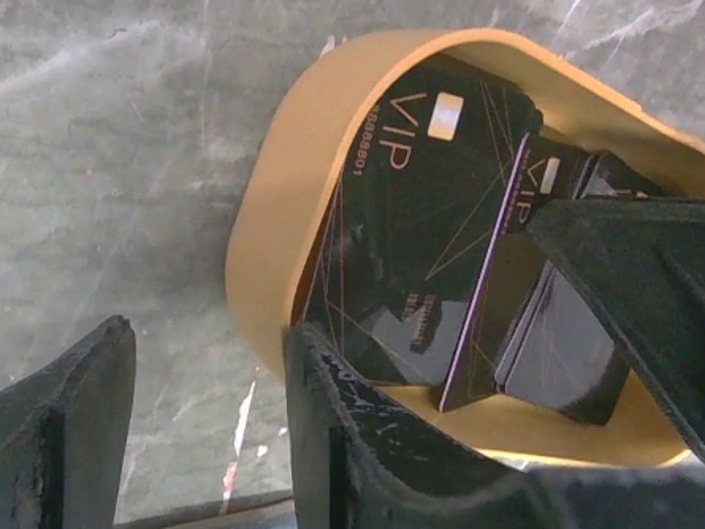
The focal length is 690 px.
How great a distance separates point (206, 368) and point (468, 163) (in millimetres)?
91

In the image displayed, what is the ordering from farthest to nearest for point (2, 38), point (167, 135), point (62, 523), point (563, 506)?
point (167, 135), point (2, 38), point (62, 523), point (563, 506)

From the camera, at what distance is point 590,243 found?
19.8 centimetres

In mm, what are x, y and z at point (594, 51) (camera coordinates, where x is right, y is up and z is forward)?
(77, 69, 234)

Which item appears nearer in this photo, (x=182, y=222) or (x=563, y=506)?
(x=563, y=506)

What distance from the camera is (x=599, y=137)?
0.677ft

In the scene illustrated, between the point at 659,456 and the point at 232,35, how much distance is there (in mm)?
192

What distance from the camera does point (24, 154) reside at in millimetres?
147

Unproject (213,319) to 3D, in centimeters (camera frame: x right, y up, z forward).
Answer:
(-3.9, -1.5, 18.8)

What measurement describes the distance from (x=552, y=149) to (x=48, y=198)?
13.8 centimetres

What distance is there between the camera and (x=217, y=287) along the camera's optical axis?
18.5cm

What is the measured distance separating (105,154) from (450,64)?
88 mm

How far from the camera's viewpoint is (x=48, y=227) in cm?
15.5

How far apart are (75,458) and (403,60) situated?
0.101 m

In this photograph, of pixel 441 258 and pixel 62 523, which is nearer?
pixel 62 523

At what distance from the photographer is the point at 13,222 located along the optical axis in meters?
0.150

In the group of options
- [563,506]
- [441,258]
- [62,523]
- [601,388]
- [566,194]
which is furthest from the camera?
[601,388]

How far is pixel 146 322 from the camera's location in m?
0.177

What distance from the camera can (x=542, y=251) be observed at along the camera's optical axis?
216 millimetres

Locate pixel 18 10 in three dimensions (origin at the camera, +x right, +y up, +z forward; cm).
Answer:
(-7.2, 5.5, 13.7)

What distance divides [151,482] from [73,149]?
10.0 cm

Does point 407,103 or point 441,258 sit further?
point 441,258

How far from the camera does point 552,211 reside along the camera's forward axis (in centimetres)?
20.3
